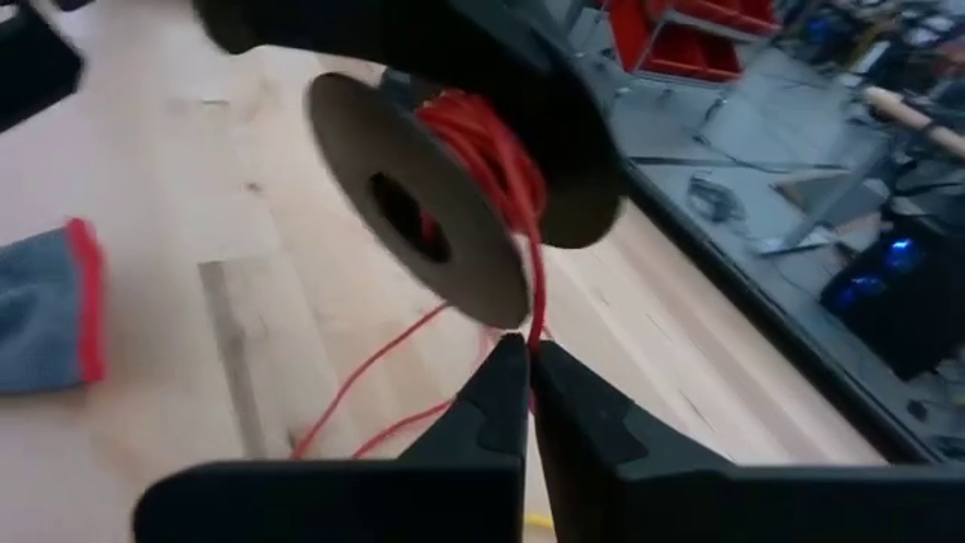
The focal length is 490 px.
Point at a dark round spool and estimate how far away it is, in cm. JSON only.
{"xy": [400, 174], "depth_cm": 10.0}
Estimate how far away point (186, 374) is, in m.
0.20
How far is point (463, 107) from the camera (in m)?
0.10
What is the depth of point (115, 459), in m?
0.17
